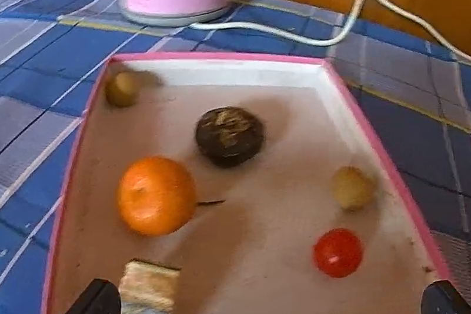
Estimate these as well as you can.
If the image is split into two equal columns numbered 0 and 1 from the left, which holds the striped block seen at [149, 297], column 0 or column 1?
Answer:
column 0
Would a person facing the camera need to reach to their right to get the red tomato seen at [337, 252]?
Answer:
no
Using only one horizontal arrow key, which one, left or right, walks a crosshair from the striped block seen at [149, 297] onto the dark round fruit seen at [229, 136]?
Answer:
right
If a crop mistakenly cut the red tomato seen at [337, 252] out of the photo, which half was kept, left or right?
Answer:
left
With only the camera's flash lighting them and equally reflective surfaces, which should I tell someone will look dimmer, the striped block seen at [149, 297] or the dark round fruit seen at [229, 136]?
Answer:
the dark round fruit
